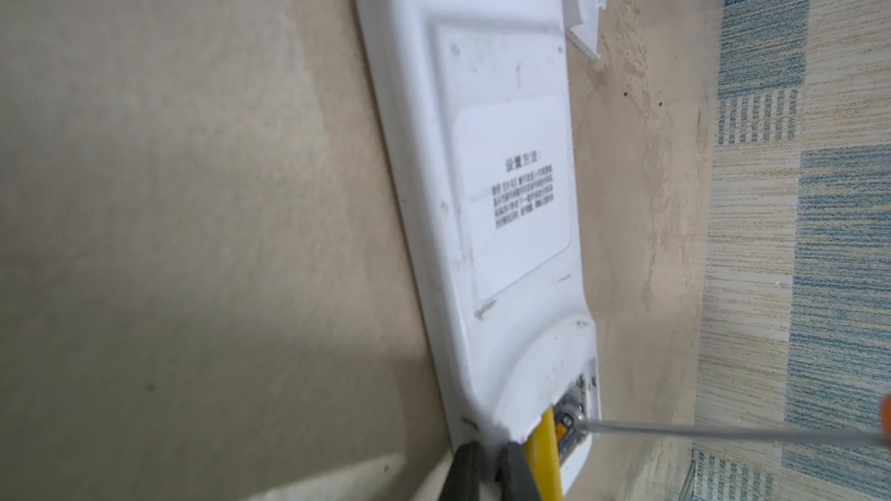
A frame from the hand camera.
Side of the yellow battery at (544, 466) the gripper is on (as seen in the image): left
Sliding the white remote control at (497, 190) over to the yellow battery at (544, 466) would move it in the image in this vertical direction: down.
